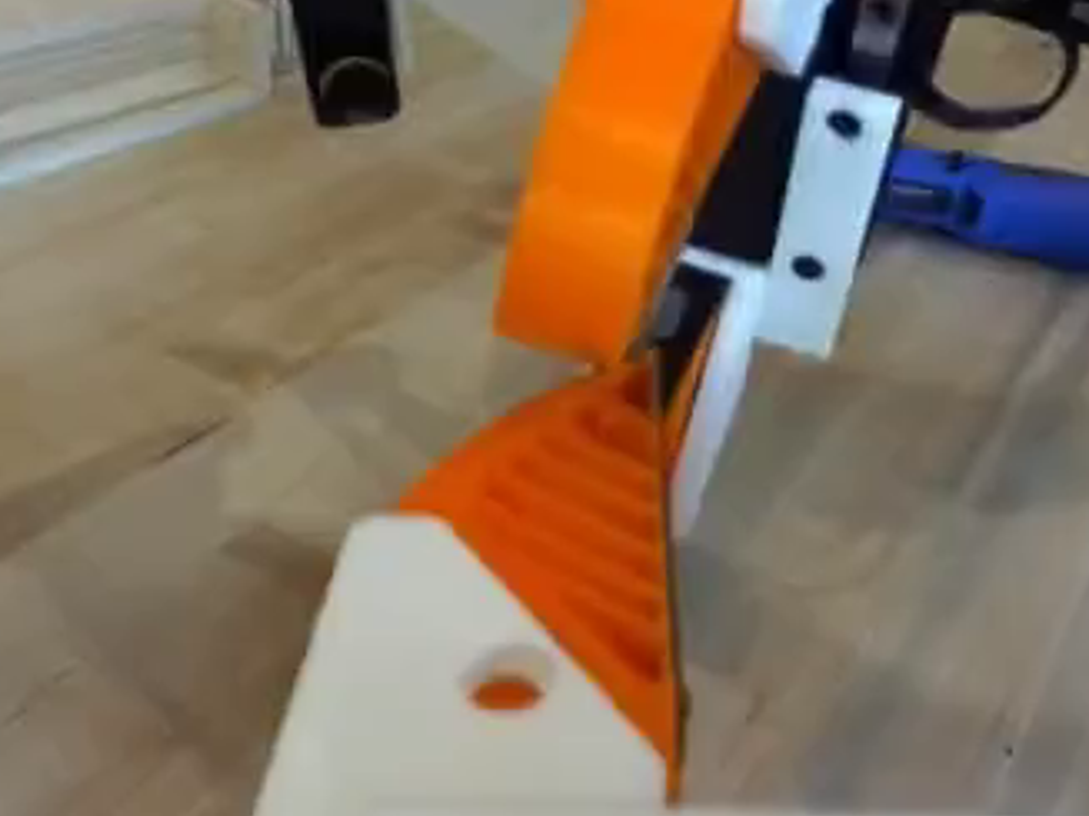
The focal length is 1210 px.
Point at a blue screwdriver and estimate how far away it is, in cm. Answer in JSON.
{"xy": [1084, 224], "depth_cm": 60.6}
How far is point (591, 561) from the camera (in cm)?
12.0
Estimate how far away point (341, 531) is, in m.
0.401
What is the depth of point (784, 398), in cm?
49.9
